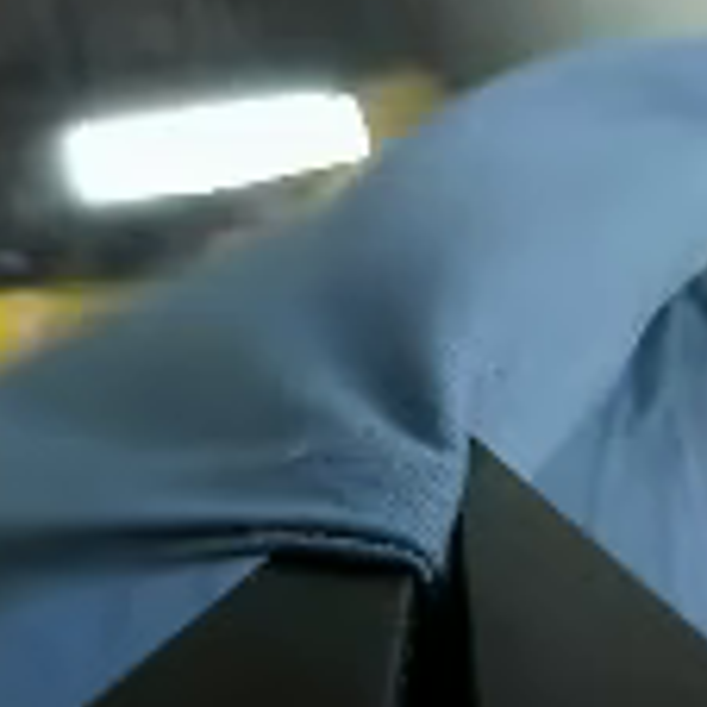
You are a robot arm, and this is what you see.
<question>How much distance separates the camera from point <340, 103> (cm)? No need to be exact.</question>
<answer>About 57 cm.</answer>
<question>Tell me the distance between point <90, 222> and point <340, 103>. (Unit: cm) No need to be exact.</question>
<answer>Looks like 15 cm.</answer>
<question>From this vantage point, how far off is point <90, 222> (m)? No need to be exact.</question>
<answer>Somewhere near 0.44 m.</answer>
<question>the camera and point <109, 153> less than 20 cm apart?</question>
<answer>No</answer>
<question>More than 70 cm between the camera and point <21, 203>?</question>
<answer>No</answer>
